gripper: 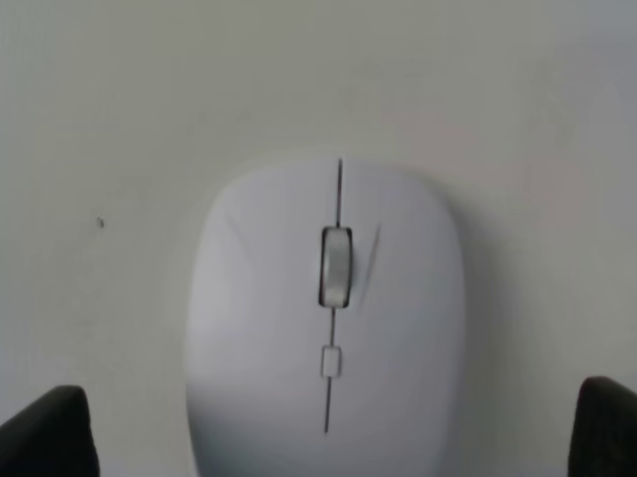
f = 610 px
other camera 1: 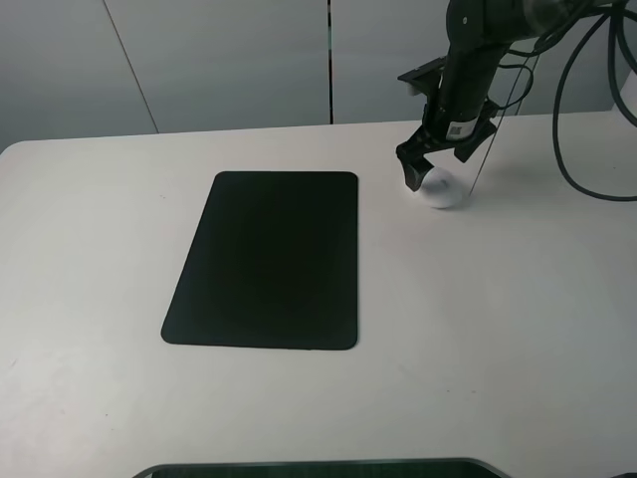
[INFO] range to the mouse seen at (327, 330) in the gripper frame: 133 mm
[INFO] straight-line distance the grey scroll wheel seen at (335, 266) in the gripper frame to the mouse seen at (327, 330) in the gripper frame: 14 mm
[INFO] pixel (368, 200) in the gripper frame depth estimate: 136 mm
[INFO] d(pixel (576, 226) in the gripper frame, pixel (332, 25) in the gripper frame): 80 mm
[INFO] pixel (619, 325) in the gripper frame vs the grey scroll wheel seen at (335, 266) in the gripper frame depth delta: 35 mm
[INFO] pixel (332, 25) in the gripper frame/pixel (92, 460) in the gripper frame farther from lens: Pixel (332, 25) in the gripper frame
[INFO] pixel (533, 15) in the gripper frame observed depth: 147 mm
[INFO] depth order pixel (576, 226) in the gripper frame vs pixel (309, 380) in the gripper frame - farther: Pixel (576, 226) in the gripper frame
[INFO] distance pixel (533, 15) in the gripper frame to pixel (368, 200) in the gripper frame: 60 mm
